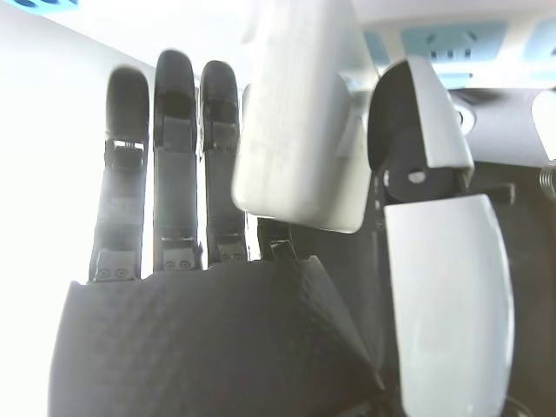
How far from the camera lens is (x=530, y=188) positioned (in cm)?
58.8

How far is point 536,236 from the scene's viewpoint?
23.31 inches

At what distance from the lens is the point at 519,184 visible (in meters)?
0.59

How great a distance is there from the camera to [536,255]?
590 millimetres
